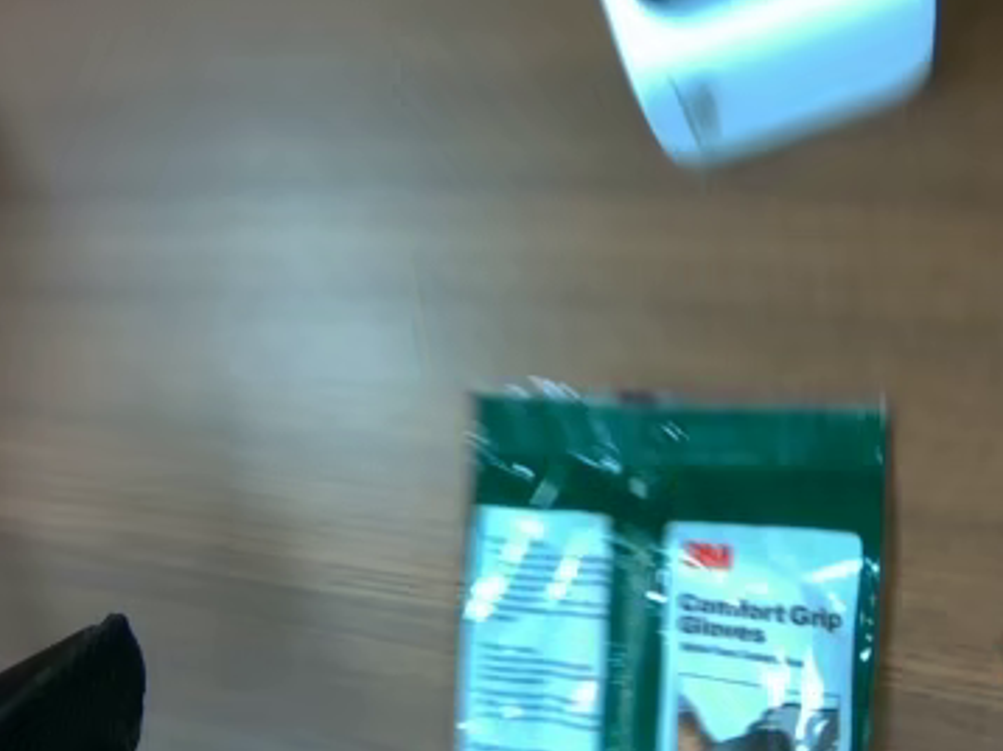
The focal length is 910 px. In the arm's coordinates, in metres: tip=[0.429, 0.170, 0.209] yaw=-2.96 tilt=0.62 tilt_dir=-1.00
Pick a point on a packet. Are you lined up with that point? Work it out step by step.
Packet: pixel (679, 522)
Spot straight below the gripper: (745, 536)
Offset right in the image ≈ -0.022 m
Offset up in the image ≈ 0.004 m
Image right, in the arm's axes = (cos(yaw), sin(yaw)) = (cos(-2.96), sin(-2.96)) = (-0.984, -0.181)
Image up, in the arm's axes = (-sin(yaw), cos(yaw)) = (0.181, -0.984)
Move = offset right * image right + offset up * image up = -0.022 * (-0.984, -0.181) + 0.004 * (0.181, -0.984) = (0.022, 0.000) m
Target = tip + move = (0.429, 0.170) + (0.022, 0.000) = (0.451, 0.170) m
Distance to move = sqrt(0.022^2 + 0.000^2) = 0.022 m
Lined up (within 0.02 m)? 0.022 >= 0.02, so no
